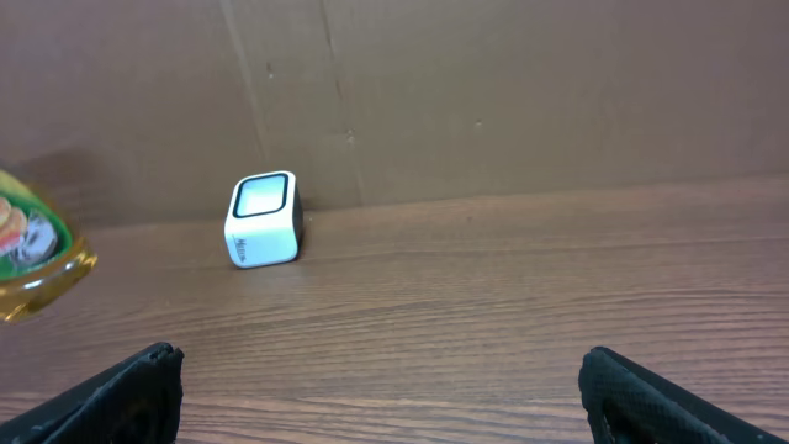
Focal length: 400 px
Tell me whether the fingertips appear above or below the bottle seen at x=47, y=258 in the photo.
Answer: below
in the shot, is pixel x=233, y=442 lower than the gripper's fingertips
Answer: yes
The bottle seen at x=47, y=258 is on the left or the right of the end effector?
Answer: left
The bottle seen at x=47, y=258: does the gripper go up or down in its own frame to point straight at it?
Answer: down
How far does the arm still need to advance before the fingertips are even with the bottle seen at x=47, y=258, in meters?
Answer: 0.13
